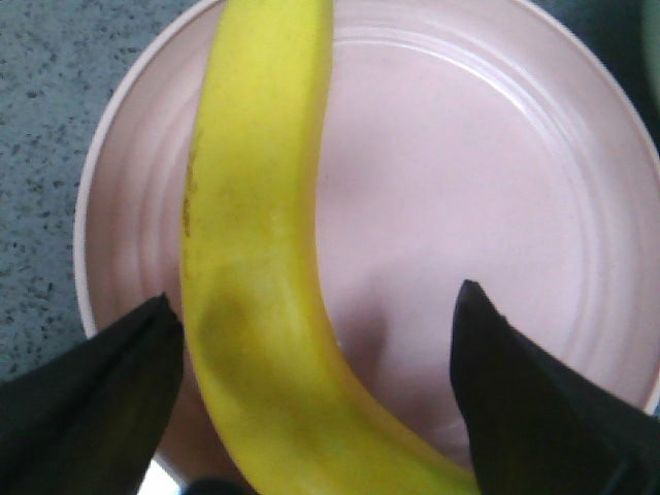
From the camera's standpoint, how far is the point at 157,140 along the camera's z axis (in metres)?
0.157

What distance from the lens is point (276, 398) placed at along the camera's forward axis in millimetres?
121

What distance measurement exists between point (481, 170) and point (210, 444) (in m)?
0.133

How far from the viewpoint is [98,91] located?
0.598ft

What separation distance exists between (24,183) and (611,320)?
0.211m

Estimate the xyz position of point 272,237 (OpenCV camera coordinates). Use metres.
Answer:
(-0.015, 0.003, 0.130)

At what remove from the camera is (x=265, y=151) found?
0.438ft

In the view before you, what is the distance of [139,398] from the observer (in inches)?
3.76

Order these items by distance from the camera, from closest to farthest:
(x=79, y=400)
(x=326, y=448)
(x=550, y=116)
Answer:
(x=79, y=400) → (x=326, y=448) → (x=550, y=116)

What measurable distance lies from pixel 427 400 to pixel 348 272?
0.051m

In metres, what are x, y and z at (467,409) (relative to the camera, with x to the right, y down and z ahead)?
(0.031, 0.042, 0.114)

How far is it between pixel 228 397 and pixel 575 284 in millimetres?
134

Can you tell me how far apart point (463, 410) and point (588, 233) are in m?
0.106

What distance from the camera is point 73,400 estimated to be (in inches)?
2.93

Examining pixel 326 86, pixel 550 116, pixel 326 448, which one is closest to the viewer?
pixel 326 448

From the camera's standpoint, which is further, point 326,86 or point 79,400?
point 326,86

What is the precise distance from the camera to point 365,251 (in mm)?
182

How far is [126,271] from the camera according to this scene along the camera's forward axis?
0.487 ft

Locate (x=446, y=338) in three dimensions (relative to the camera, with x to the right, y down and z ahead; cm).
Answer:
(4.1, 4.0, 18.0)

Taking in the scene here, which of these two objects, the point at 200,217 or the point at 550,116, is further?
the point at 550,116

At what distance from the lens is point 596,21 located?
214 mm

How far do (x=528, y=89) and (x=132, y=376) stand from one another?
171 millimetres

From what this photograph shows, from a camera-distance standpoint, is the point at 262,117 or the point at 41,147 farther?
the point at 41,147
